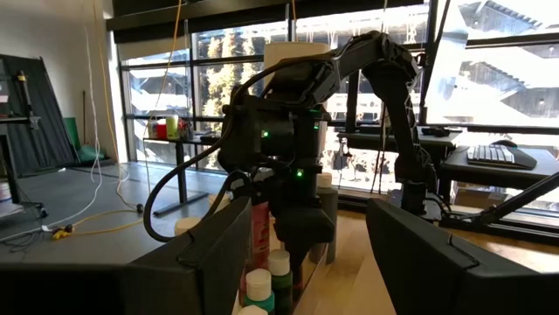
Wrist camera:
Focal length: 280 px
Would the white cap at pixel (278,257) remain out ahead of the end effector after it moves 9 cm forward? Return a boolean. True
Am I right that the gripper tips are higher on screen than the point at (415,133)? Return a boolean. False.
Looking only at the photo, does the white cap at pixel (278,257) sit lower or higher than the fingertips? The white cap at pixel (278,257) is lower in the photo.
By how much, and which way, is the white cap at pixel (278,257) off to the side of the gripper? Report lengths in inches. 0.6 in to the left, more or less.
